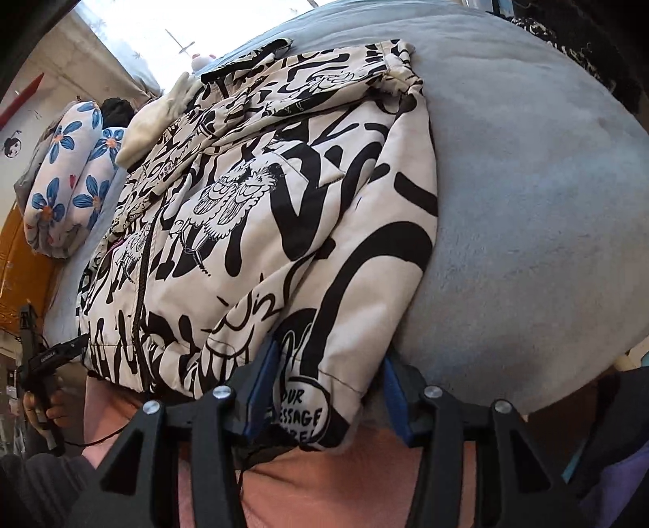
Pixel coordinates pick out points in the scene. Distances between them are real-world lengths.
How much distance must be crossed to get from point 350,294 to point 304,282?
31 millimetres

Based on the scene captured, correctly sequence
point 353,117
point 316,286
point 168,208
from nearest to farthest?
point 316,286
point 353,117
point 168,208

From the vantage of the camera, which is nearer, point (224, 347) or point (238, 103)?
point (224, 347)

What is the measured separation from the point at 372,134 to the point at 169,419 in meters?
0.21

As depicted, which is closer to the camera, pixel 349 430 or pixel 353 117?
pixel 349 430

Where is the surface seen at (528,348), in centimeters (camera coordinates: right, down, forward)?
(9.6, 3.2, 8.5)

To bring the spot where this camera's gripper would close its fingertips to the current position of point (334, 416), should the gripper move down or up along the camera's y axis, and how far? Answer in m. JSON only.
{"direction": "down", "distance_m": 0.024}

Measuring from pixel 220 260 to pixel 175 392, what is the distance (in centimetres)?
10.8

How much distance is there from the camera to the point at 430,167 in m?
0.13

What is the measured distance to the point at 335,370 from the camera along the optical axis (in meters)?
0.10

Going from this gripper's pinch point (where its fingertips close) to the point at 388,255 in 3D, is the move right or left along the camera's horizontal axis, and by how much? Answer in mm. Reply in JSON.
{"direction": "right", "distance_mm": 28}

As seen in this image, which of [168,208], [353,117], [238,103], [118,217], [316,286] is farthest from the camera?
[118,217]

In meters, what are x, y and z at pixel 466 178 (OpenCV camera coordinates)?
(0.092, -0.067, 0.133)

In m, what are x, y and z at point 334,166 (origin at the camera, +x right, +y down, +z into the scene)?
(0.006, -0.075, 0.151)

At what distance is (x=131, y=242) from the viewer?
0.26 m

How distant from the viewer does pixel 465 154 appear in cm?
13.9

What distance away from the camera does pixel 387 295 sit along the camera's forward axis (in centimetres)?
10.7

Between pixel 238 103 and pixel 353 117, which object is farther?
pixel 238 103

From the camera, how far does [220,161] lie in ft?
0.91

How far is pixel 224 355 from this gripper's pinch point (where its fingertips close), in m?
0.06

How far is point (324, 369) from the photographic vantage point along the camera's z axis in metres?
0.10

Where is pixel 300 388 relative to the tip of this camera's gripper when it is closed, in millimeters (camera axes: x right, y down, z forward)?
(-13, 14, -20)

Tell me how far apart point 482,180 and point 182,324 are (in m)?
0.22

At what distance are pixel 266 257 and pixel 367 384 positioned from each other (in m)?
0.08

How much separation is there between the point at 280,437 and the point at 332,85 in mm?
341

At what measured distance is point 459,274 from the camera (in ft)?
0.37

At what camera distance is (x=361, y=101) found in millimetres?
203
